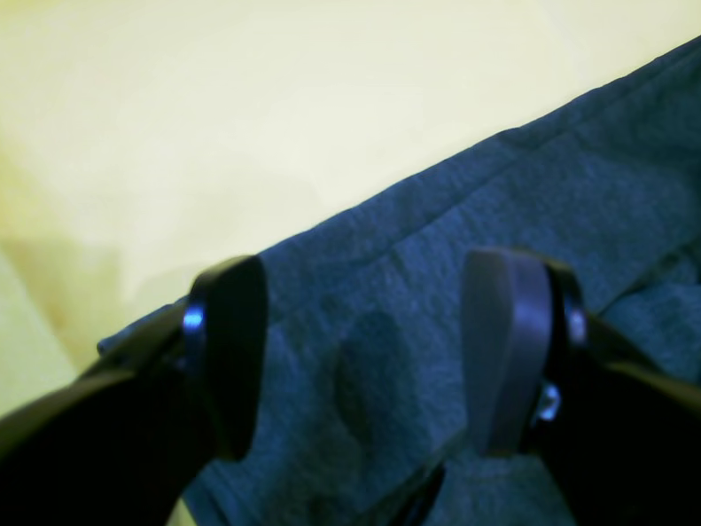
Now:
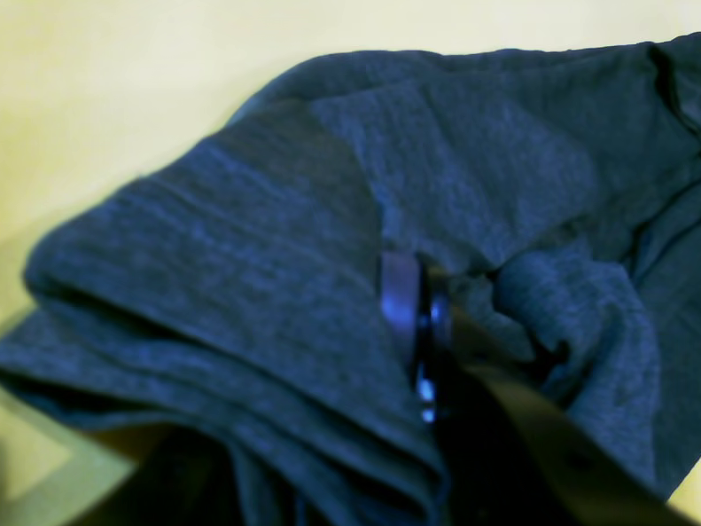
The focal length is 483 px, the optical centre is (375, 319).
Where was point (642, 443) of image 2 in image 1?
out of view
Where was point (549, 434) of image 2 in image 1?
on the gripper
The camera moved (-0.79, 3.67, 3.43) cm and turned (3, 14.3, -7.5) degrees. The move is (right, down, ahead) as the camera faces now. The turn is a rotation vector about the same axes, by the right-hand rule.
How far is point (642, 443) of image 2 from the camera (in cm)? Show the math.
Match in image 1: out of view, so can't triangulate
Depth: about 15.2 cm
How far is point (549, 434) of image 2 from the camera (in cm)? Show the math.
Match in image 1: it moves with the camera, so can't triangulate
Depth: about 7.3 cm
